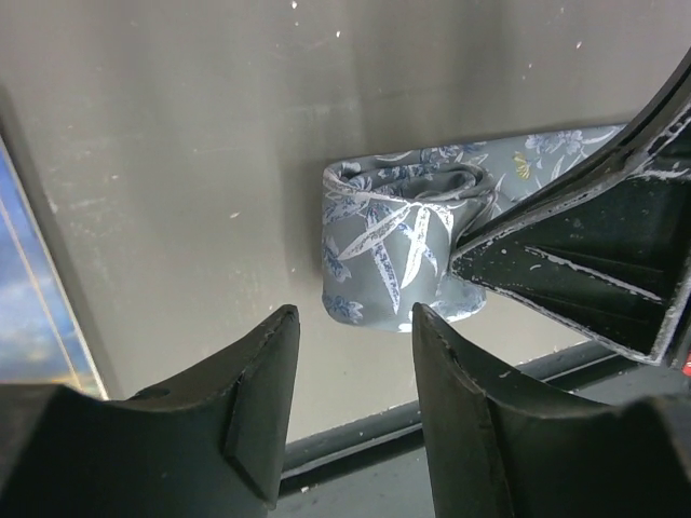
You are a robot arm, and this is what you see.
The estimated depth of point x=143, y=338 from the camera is 20.3 centimetres.
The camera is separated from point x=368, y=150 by 20.4 centimetres.
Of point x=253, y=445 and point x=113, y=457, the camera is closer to point x=113, y=457.
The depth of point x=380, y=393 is 26.0 centimetres.
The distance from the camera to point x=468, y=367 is 8.9 centimetres.
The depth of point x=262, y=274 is 21.0 centimetres.
